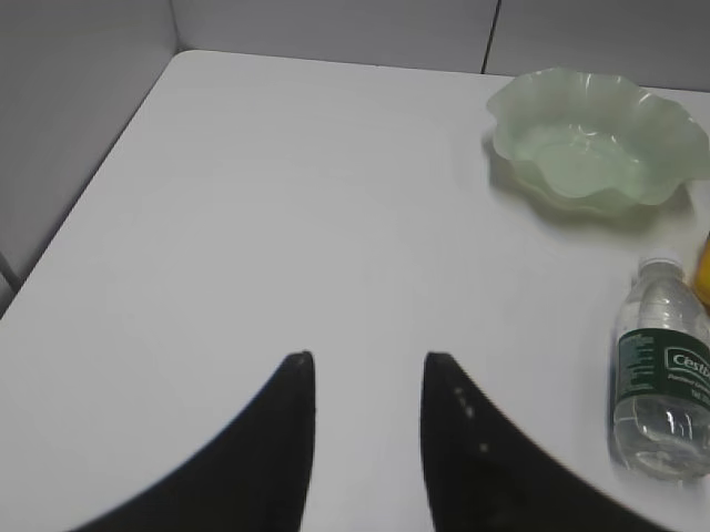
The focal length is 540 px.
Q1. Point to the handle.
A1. I'd need a view that shows the handle, and this one doesn't.

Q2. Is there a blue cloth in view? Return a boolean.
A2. False

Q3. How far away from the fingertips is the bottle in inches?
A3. Approx. 10.9 in.

